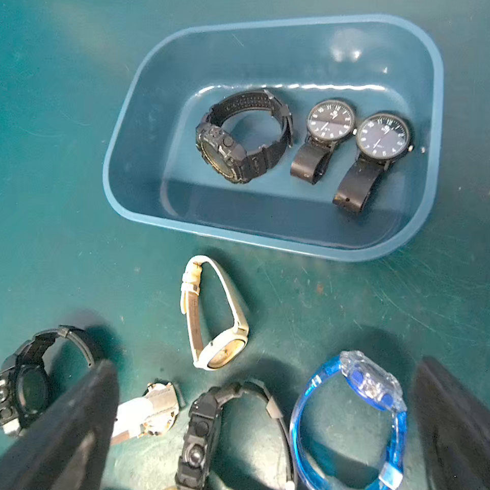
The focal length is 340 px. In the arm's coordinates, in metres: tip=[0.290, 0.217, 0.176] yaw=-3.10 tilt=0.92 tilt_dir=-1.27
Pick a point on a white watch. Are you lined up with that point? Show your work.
White watch: pixel (211, 313)
Going straight down, the gripper lands at: (324, 373)
Offset right in the picture ≈ -0.092 m
Offset up in the picture ≈ 0.039 m
Picture right, in the arm's axes = (cos(yaw), sin(yaw)) = (cos(-3.10), sin(-3.10)) = (-0.999, -0.042)
Picture up, in the arm's axes = (-sin(yaw), cos(yaw)) = (0.042, -0.999)
Move = offset right × picture right + offset up × picture up = -0.092 × (-0.999, -0.042) + 0.039 × (0.042, -0.999) = (0.094, -0.035) m
Target = tip + move = (0.290, 0.217) + (0.094, -0.035) = (0.384, 0.182) m
Length of the move = √(0.094² + (-0.035)²) = 0.100 m
Lined up (within 0.02 m)? 0.100 ≥ 0.02, so no
